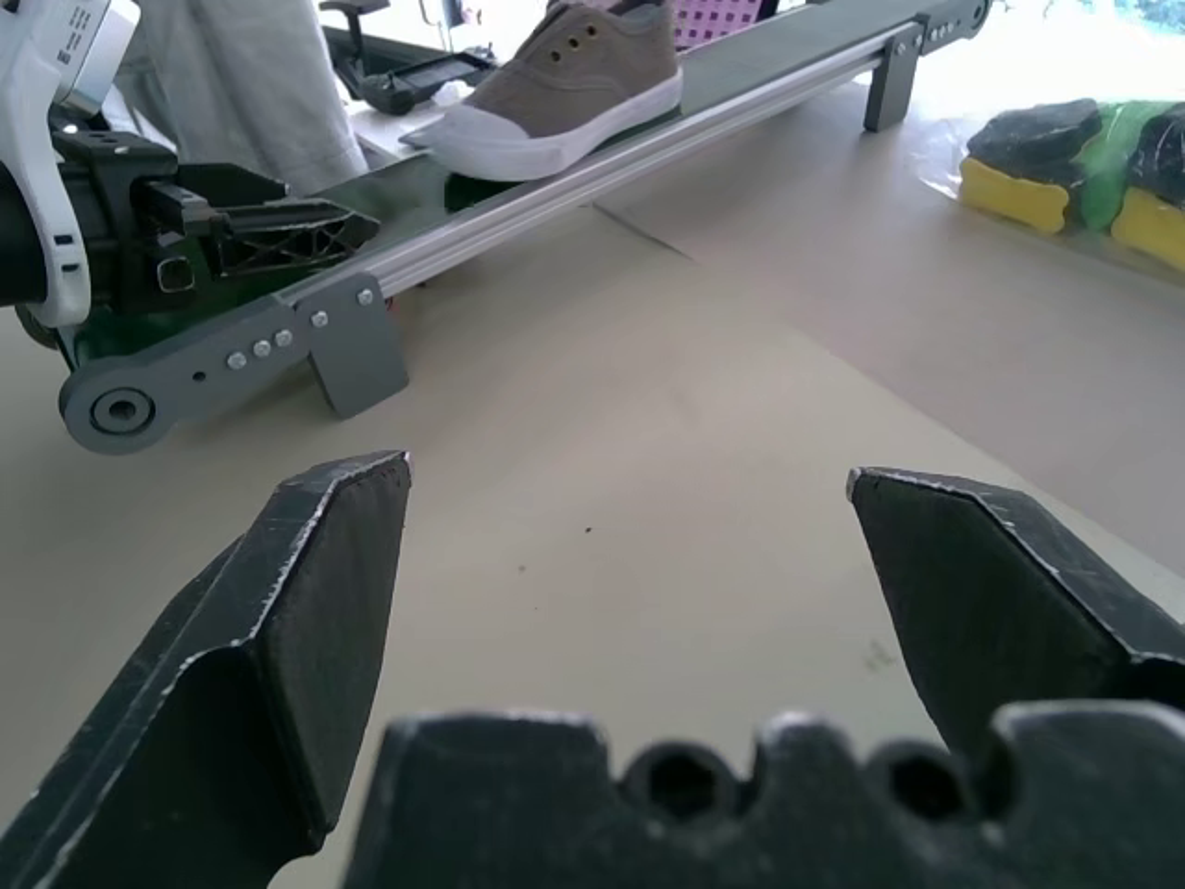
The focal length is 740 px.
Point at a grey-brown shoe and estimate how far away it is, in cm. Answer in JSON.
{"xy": [595, 73], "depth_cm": 38.4}
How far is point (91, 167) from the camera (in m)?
0.24
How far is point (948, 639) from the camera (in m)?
0.08
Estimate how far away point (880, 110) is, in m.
0.55
